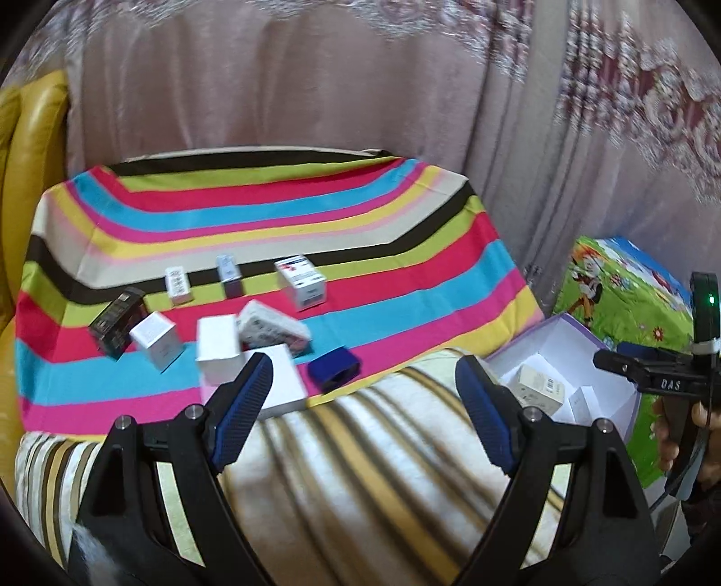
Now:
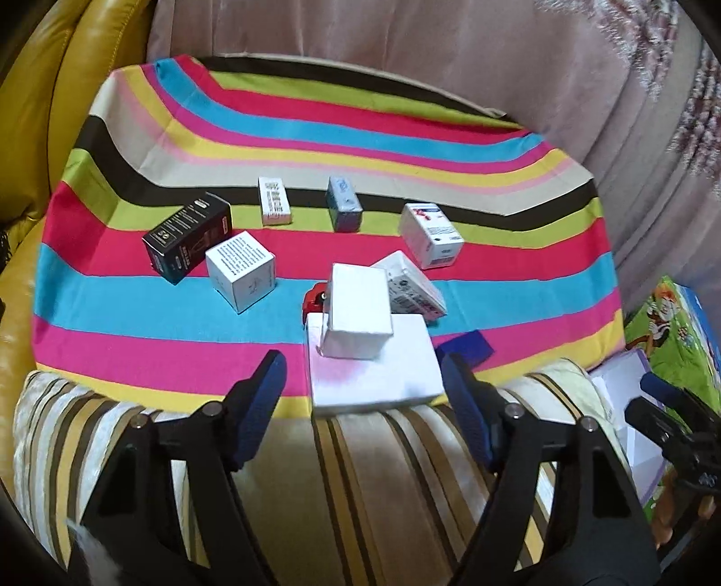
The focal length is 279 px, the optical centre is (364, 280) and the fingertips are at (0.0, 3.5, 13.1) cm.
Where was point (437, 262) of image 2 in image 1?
[309, 302]
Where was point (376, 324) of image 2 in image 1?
[225, 352]
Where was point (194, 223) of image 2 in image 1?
[121, 312]
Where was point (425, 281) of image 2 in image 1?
[282, 318]
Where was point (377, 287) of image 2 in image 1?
[226, 327]
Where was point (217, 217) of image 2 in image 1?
[136, 304]
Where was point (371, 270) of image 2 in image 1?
[224, 317]
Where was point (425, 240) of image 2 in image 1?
[292, 288]
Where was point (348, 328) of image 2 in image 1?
[206, 358]
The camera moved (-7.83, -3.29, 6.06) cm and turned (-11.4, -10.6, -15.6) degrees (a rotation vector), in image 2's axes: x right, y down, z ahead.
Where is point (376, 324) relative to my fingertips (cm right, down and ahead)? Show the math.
Same point in image 1: (225, 352)
Lens distortion: too large to triangulate
Depth ~ 14.2 cm
Right of the camera = (x - centre x) * depth / focal length = (376 - 364) * 14.2 / 279 = 0.6 cm
Down from the camera = (y - centre y) * depth / focal length = (324 - 280) * 14.2 / 279 = 2.2 cm
Offset = (right, down, depth) - fingertips = (0.6, 2.2, 14.2) - (0.0, 3.5, 13.1) = (0.6, -1.3, 1.1) cm
Would the fingertips close on that exact spot? maybe
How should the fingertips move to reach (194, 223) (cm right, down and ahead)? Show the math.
Same point in image 1: (121, 312)
Lens distortion: too large to triangulate
Depth ~ 20.3 cm
Right of the camera ~ -14.6 cm
Down from the camera ~ -4.9 cm
Offset = (right, down, depth) - fingertips = (-14.6, -4.9, 20.3) - (0.0, 3.5, 13.1) = (-14.6, -8.4, 7.2) cm
Would the fingertips close on that exact spot? no
